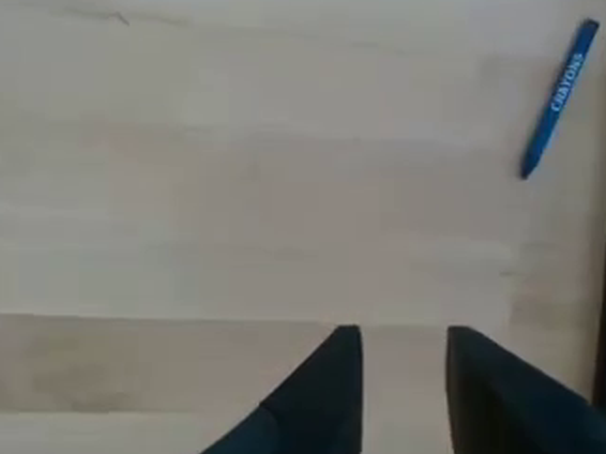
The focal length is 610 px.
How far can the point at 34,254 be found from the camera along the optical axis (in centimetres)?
30.8

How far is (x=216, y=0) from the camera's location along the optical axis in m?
0.308

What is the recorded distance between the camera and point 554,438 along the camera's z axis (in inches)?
2.50

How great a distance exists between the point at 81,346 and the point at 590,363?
0.271 metres

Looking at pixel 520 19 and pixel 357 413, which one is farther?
pixel 520 19

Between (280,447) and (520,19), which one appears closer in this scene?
(280,447)

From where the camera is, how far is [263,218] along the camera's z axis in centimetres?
31.4

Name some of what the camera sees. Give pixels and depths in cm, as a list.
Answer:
- single blue crayon (558, 96): 31.9 cm

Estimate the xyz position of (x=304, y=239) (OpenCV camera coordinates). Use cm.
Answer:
(0.2, 0.6, 31.5)

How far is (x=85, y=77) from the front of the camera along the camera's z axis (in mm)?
306

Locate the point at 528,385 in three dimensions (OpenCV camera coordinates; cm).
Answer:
(2.9, 2.1, 7.7)

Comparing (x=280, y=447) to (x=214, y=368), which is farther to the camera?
(x=214, y=368)

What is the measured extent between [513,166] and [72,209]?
22.6 cm

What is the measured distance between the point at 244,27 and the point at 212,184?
3.14 inches

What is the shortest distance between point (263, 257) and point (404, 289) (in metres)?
0.076

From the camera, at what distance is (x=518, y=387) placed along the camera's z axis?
7.7cm

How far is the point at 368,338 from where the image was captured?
320 mm

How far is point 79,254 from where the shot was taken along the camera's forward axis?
30.9 centimetres
